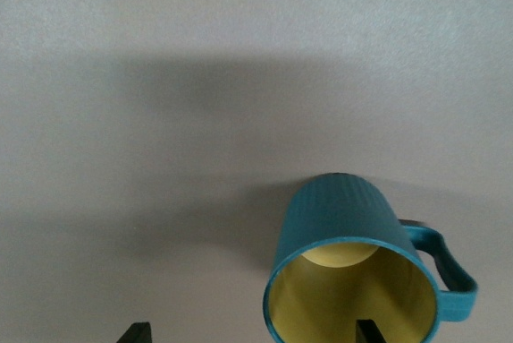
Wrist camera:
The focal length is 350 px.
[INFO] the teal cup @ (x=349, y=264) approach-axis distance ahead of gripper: 9.2cm.
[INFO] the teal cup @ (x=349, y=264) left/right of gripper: Right.
